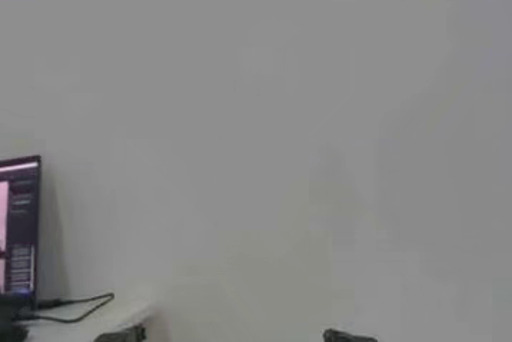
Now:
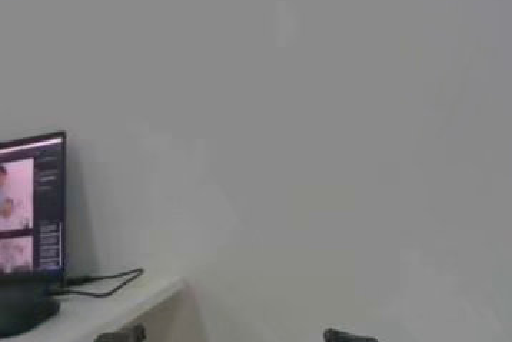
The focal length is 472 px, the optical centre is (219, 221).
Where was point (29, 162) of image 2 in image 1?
[3, 185]
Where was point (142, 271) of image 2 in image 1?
[112, 295]
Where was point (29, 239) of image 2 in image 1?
[1, 262]
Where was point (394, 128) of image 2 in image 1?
[359, 163]
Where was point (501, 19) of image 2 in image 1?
[459, 65]
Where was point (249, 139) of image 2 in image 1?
[221, 169]
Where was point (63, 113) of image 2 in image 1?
[39, 138]
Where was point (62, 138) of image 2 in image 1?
[37, 162]
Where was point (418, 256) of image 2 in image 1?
[381, 287]
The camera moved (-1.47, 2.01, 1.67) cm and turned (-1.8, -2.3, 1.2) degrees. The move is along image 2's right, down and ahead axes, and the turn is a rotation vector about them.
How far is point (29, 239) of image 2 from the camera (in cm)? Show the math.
Same point in image 1: (1, 262)
Lens distortion: small
Without the rotation = (1, 262) rotated by (1.8, 2.3, -1.2) degrees = (25, 251)
Shift in y = 251 - 239 = 12 px
Pixels from centre = 251 - 221 = 30 px
Depth = (focal length * move down - pixels from centre * move ahead) / shift = (472 * 2.01 - 30 * 1.67) / 12 = (948.72 - 50.1) / 12 = 898.62 / 12 = 74.9 cm
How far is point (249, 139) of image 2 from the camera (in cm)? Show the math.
Same point in image 1: (221, 169)
Lens distortion: small
Without the rotation = (221, 169) rotated by (1.8, 2.3, -1.2) degrees = (239, 154)
Shift in y = 154 - 139 = 15 px
Pixels from centre = 154 - 221 = -67 px
Depth = (focal length * move down - pixels from centre * move ahead) / shift = (472 * 2.01 - (-67) * 1.67) / 15 = (948.72 - (-111.89)) / 15 = 1060.61 / 15 = 70.7 cm
